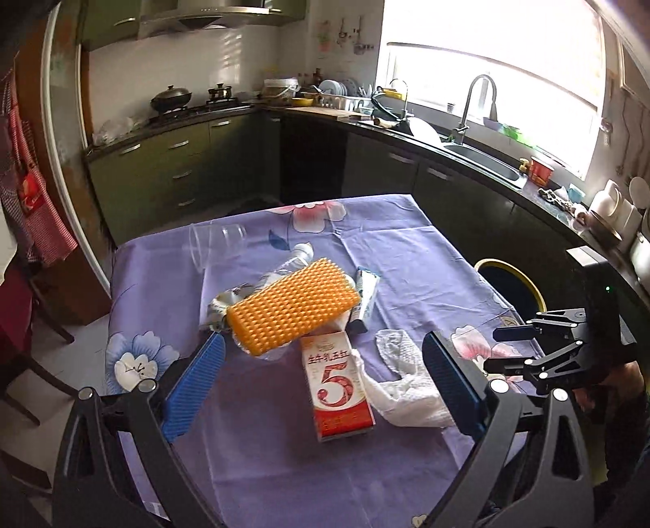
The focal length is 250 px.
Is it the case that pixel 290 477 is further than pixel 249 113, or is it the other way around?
pixel 249 113

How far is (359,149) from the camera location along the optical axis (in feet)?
3.554

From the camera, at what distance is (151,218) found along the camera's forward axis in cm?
145.5

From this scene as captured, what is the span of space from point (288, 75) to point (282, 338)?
2381 millimetres

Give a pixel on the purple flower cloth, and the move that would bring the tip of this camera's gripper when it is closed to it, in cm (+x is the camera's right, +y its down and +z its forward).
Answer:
(406,252), offset (15.7, -6.1, 32.0)

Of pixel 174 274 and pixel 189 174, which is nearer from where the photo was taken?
pixel 174 274

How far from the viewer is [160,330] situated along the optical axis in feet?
0.931

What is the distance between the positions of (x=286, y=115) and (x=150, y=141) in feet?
2.935

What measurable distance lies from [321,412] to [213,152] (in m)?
1.788

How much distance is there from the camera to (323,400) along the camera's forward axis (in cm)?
21.3

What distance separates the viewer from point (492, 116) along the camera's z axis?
74.8 centimetres

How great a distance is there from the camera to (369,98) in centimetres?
137.5

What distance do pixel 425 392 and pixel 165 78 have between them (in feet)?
7.718

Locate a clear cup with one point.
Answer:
[215,243]

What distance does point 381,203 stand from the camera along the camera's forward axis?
54.5 cm

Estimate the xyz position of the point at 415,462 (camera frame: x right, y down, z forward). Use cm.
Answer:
(9.8, 20.7, 18.9)

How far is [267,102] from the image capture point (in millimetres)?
1506

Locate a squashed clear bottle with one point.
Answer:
(284,264)

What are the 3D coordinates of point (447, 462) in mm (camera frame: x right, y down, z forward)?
(137, 215, 184)

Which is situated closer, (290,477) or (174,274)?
(290,477)

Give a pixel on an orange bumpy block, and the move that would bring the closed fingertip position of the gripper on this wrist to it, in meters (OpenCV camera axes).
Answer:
(294, 310), offset (-0.027, 0.008, 0.107)

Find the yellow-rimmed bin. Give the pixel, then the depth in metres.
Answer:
(512, 284), 0.527 metres
